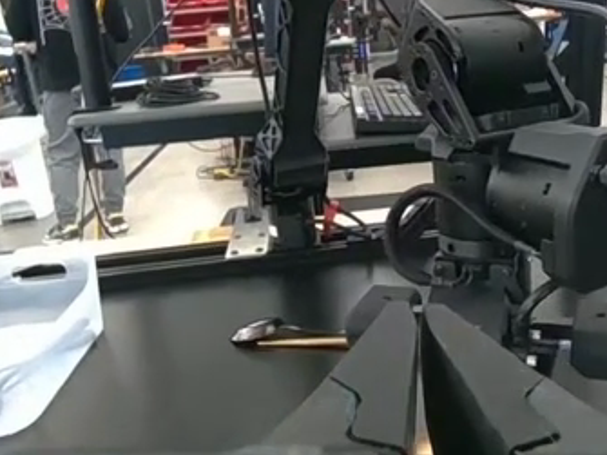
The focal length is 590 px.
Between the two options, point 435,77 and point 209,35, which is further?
point 209,35

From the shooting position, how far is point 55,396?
51.8 cm

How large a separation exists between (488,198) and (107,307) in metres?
0.477

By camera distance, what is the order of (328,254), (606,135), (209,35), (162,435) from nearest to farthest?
(606,135), (162,435), (328,254), (209,35)

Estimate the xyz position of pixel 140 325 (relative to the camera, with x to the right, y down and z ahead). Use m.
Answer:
(-0.164, 0.099, 0.616)

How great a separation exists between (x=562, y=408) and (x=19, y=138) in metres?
3.854

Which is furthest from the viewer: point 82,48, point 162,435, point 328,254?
point 82,48

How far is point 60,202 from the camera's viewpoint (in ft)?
11.913

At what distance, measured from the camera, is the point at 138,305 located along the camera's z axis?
0.656 meters

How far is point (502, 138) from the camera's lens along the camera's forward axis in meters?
0.302

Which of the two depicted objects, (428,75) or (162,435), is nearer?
(428,75)

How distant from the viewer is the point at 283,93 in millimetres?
597

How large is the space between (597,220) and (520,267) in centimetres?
8.3

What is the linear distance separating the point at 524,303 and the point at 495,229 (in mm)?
48

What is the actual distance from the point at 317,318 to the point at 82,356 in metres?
0.221

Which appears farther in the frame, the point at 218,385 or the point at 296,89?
the point at 296,89

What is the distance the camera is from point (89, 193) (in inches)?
47.83

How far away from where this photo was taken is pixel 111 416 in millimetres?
480

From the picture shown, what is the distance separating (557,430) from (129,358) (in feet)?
1.778

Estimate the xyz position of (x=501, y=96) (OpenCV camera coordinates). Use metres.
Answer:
(0.107, -0.071, 0.309)

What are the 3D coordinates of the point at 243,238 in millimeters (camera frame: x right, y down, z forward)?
(-74, 14, 758)

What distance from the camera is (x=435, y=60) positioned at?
31.1 cm

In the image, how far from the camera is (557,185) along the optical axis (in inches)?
10.44
